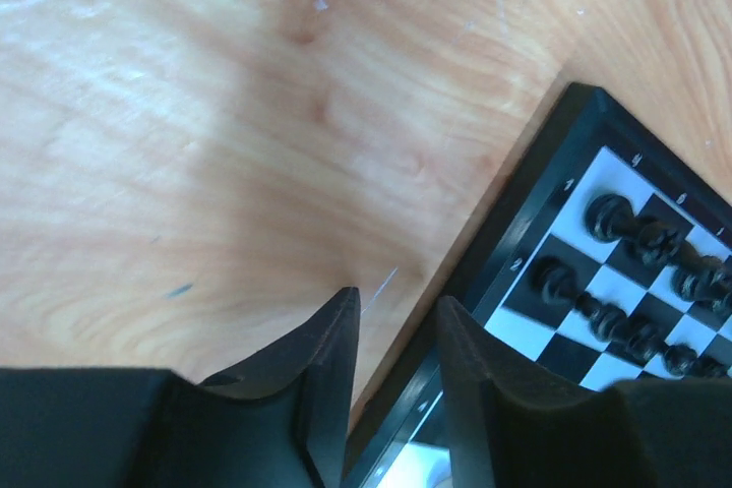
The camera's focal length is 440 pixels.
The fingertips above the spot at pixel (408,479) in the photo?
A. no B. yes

B

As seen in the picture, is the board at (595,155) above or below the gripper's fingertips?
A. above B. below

A

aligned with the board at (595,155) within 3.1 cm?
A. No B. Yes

A

